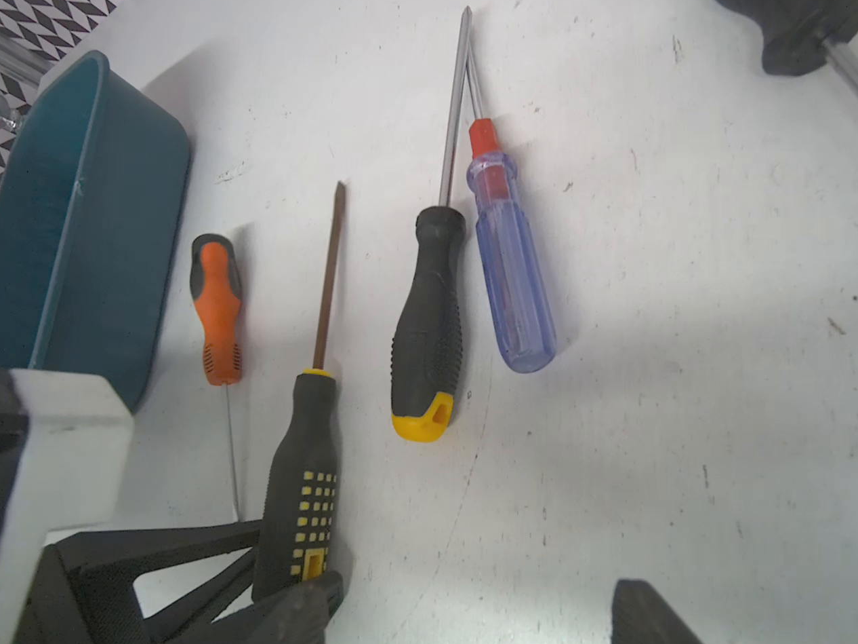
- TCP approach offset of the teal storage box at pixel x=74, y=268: 19 centimetres
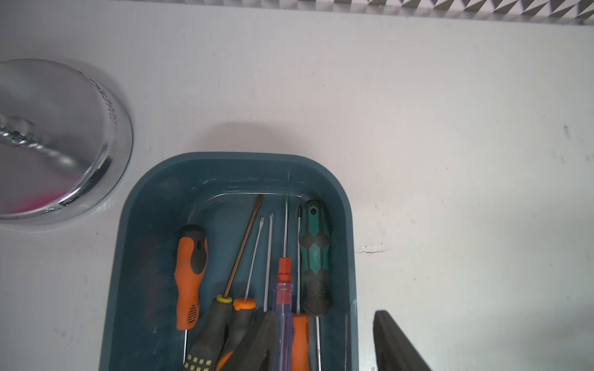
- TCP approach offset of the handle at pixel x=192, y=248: 8 centimetres
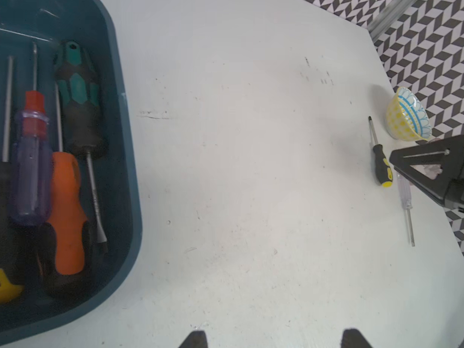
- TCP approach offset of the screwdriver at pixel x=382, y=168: 37 centimetres
